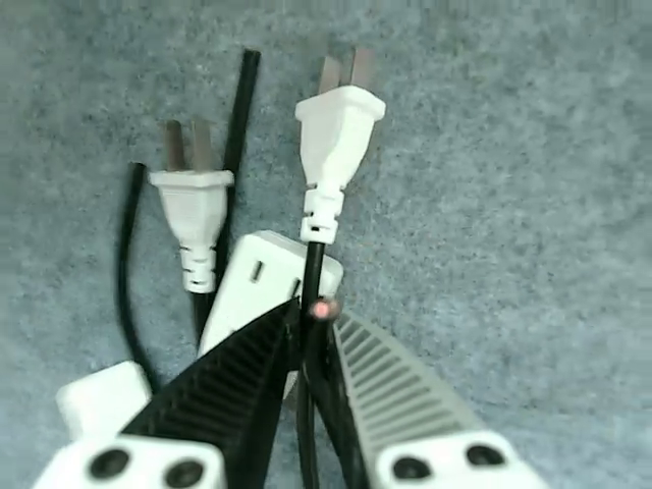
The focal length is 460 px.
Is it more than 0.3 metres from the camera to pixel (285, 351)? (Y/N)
N.

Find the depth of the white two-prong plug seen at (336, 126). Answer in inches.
Approx. 4.7 inches.

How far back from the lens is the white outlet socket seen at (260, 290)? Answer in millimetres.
Approx. 134 millimetres.

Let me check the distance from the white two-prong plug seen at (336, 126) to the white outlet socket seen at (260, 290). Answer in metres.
Approx. 0.051 metres.

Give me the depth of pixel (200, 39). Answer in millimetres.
Approx. 141 millimetres.

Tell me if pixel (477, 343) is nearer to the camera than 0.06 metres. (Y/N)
N.

